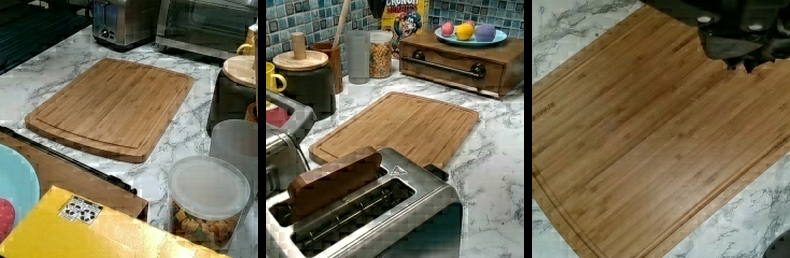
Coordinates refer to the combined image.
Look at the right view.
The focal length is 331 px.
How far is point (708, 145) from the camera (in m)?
0.455
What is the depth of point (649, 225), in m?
0.441
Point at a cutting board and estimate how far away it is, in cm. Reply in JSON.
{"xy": [663, 140], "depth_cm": 45.5}
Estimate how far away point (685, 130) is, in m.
0.458
